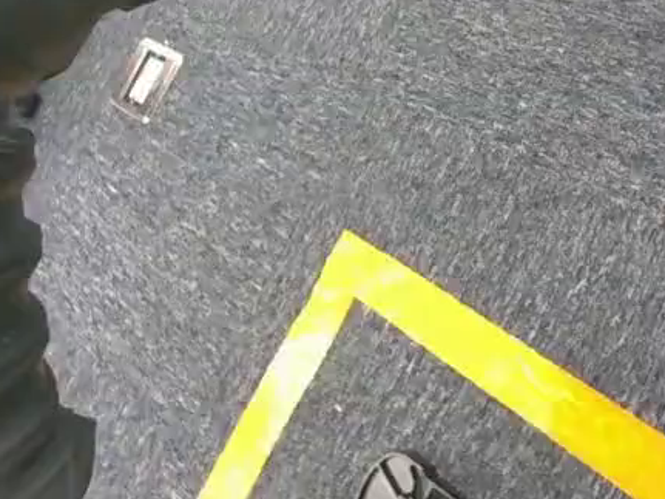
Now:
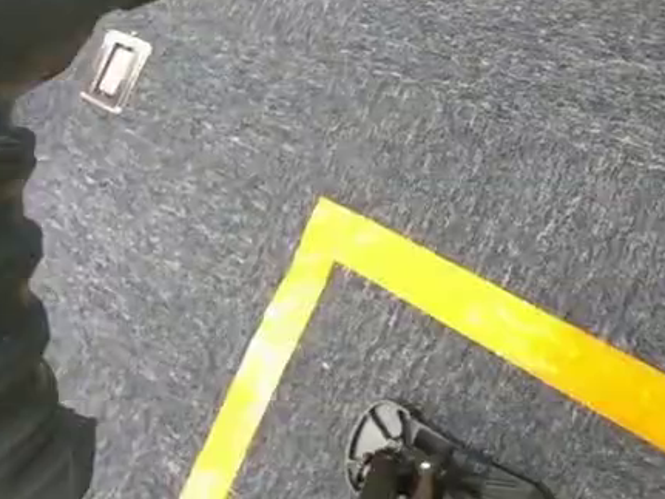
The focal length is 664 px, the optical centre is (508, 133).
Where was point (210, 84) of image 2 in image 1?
[240, 101]
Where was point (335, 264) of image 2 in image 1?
[355, 302]
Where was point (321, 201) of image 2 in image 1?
[345, 234]
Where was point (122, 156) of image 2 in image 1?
[147, 168]
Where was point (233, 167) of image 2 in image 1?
[257, 190]
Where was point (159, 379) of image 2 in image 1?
[168, 403]
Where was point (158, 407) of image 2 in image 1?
[164, 431]
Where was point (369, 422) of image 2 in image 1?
[380, 474]
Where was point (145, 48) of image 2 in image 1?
[178, 59]
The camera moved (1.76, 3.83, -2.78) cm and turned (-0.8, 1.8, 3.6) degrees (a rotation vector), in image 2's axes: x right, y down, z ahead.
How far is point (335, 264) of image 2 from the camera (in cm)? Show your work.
Same point in image 1: (355, 302)
Lens distortion: small
With the camera's turn undone = (355, 302) rotated by (0.8, -1.8, -3.6) degrees = (344, 303)
Shift in y = 303 - 264 = 39 px
Pixels from centre = 303 - 133 = 170 px
Depth = (focal length * move down - pixels from centre * move ahead) / shift = (664 * 3.83 - 170 * (-2.78)) / 39 = (2543.12 - (-472.6)) / 39 = 3015.72 / 39 = 77.3 cm
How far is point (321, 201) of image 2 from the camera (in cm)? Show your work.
Same point in image 1: (345, 234)
Lens distortion: small
With the camera's turn undone = (345, 234) rotated by (0.8, -1.8, -3.6) degrees = (330, 236)
Shift in y = 236 - 201 = 35 px
Pixels from centre = 236 - 133 = 103 px
Depth = (focal length * move down - pixels from centre * move ahead) / shift = (664 * 3.83 - 103 * (-2.78)) / 35 = (2543.12 - (-286.34)) / 35 = 2829.46 / 35 = 80.8 cm
